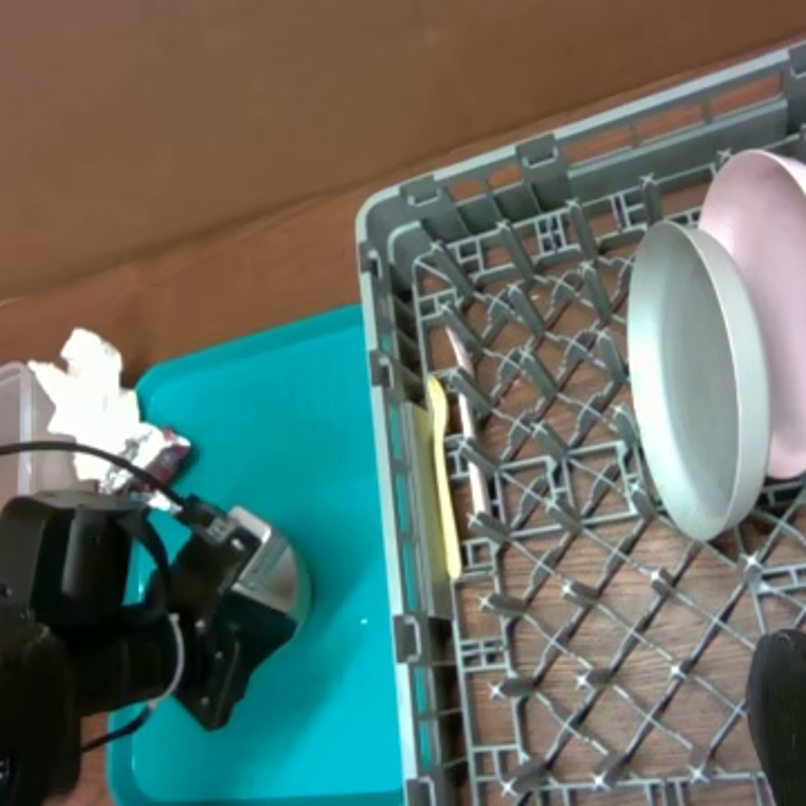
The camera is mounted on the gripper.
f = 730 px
Q: Tell me how much farther the gripper must advance to line up with the grey plate @ x=695, y=343. Reply in plain English.
A: 0.341 m in the pointing direction.
